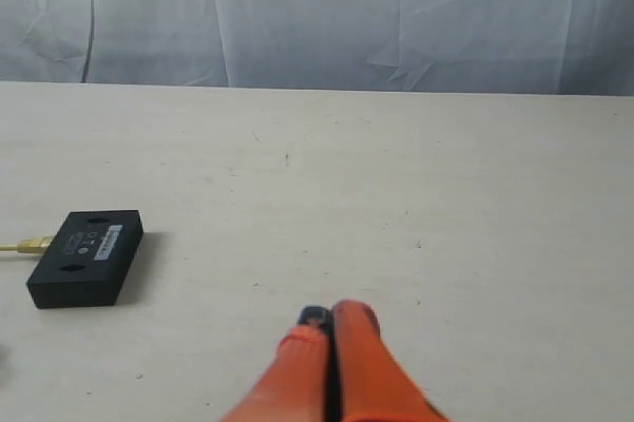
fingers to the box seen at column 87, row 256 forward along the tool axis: 0.229m.
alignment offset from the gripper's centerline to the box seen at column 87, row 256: 0.170m to the left; 0.090m down.
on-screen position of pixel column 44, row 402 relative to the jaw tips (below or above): Below.
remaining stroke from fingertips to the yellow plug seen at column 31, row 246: 0.255m.
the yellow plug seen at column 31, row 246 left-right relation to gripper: Left.
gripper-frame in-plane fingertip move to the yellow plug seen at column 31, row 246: 0.223m to the left; 0.094m down.
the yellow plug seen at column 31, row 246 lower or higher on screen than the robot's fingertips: Higher.
